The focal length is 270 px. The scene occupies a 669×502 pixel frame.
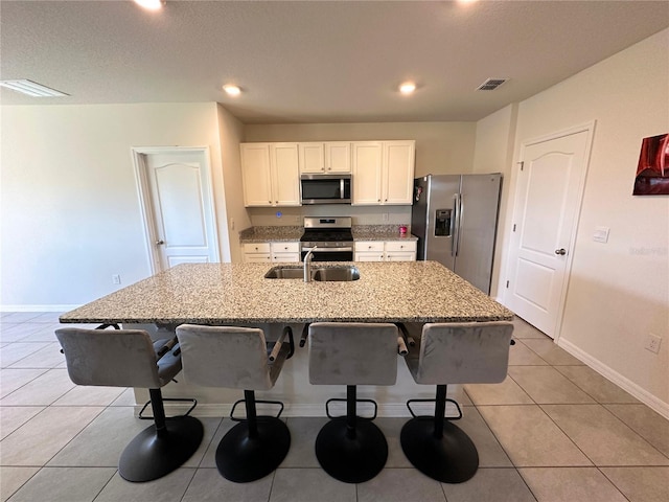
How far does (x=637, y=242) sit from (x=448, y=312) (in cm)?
177

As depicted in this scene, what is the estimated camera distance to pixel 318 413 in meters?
1.82

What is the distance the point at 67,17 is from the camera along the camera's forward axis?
1.57m

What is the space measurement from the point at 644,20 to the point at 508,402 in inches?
103

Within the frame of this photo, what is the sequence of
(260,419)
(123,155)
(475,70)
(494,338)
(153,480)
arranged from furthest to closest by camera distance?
(123,155) → (475,70) → (260,419) → (153,480) → (494,338)

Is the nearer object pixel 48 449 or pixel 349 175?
pixel 48 449

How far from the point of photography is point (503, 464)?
149 centimetres

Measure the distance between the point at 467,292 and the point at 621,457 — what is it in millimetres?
1253

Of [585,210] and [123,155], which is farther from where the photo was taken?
[123,155]

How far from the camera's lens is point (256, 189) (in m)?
3.87

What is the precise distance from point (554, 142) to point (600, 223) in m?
0.96

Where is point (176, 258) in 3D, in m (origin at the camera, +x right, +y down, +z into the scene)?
(-2.08, 0.10, 3.51)

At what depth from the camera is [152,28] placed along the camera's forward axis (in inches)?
66.3

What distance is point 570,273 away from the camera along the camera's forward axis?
2500 millimetres

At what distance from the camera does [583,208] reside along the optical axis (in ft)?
7.70

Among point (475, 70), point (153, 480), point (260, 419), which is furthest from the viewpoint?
point (475, 70)

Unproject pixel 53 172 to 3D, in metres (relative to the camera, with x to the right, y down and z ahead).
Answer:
(-3.37, -0.95, 3.21)

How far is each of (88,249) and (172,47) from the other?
9.50 feet

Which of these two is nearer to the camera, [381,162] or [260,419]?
[260,419]

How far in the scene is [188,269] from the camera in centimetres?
220

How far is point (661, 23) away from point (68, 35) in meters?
3.79

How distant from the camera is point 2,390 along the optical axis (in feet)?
6.96

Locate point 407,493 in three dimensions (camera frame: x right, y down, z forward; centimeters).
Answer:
(37, 122, 135)
